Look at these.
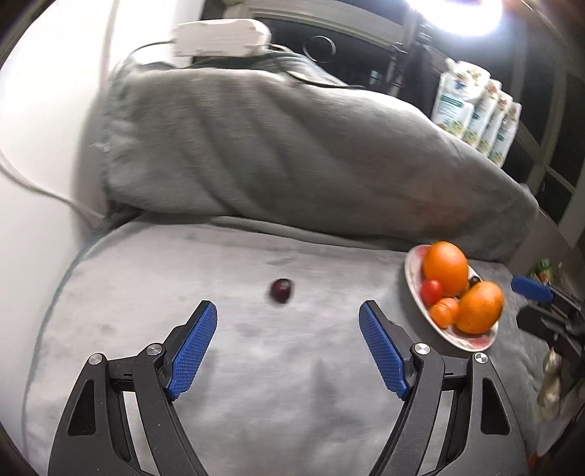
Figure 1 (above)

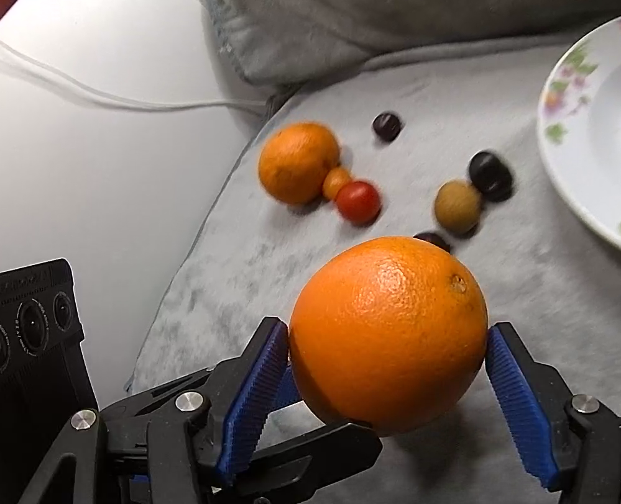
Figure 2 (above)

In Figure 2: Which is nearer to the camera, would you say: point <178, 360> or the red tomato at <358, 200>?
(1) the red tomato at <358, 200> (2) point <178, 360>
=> (1) the red tomato at <358, 200>
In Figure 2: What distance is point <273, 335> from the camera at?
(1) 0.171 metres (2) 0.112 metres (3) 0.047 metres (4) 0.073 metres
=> (2) 0.112 metres
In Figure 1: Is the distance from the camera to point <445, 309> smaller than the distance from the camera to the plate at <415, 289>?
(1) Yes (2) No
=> (1) Yes
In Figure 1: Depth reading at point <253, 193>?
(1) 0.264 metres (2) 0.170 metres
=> (1) 0.264 metres
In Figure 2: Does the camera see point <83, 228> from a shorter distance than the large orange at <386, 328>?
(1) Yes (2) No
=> (2) No
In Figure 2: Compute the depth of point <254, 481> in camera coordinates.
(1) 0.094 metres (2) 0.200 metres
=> (1) 0.094 metres
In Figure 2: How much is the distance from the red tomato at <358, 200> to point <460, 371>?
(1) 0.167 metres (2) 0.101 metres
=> (1) 0.167 metres
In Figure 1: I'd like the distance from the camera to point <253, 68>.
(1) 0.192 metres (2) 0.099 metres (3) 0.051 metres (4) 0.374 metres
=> (1) 0.192 metres
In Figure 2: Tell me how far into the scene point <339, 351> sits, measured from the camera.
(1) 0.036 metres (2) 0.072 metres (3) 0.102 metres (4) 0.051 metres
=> (3) 0.102 metres
